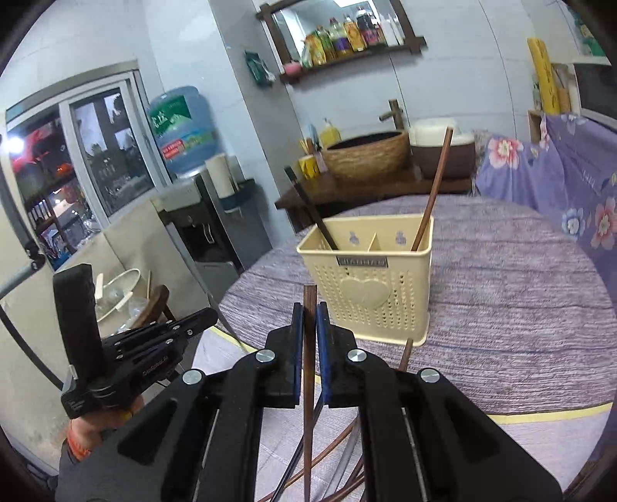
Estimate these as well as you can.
Locate the cream utensil holder with one point.

(x=370, y=286)

